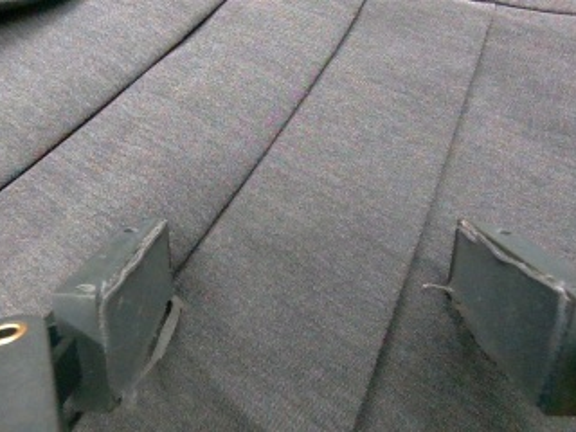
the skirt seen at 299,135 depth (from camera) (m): 0.15
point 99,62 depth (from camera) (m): 0.17
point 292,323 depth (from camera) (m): 0.10
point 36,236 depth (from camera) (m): 0.11
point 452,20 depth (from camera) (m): 0.19
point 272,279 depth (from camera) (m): 0.11
